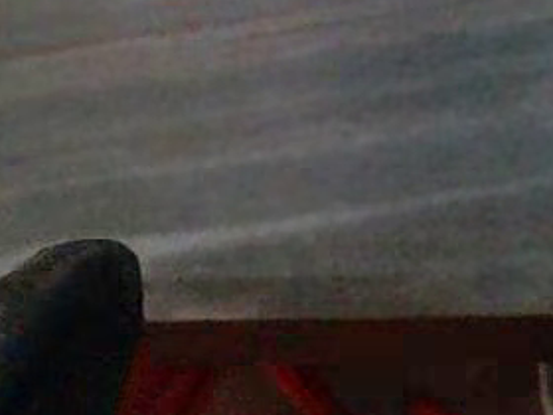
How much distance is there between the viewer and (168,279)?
0.520 ft

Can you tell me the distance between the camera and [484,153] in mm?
162

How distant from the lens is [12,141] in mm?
203

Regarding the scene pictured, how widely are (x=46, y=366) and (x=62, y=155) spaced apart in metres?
0.12

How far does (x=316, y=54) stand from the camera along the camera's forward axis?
0.651ft

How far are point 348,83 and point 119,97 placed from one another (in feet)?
0.19

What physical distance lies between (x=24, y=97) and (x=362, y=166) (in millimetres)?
98

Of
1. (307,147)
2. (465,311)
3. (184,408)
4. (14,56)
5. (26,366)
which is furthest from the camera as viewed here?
(184,408)

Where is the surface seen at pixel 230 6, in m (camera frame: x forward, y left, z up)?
(0.224, 0.012, 0.054)

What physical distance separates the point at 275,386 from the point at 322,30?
75.4 centimetres

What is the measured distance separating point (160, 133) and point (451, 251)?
0.08 metres

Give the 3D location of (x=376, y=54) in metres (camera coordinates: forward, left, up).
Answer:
(0.193, -0.024, 0.036)

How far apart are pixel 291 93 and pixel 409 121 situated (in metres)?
0.03

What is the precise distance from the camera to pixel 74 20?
9.37 inches

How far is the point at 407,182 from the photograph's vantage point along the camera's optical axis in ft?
0.53

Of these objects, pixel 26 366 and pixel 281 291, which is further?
pixel 281 291

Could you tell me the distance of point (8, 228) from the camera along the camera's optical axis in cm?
17.9

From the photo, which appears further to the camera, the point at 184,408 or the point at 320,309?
the point at 184,408

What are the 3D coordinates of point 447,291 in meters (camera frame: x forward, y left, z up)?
(0.143, -0.031, -0.015)

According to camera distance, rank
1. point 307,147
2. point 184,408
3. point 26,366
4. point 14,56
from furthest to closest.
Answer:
point 184,408, point 14,56, point 307,147, point 26,366

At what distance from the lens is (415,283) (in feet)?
0.48

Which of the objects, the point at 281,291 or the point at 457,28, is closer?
the point at 281,291

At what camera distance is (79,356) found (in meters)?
0.08
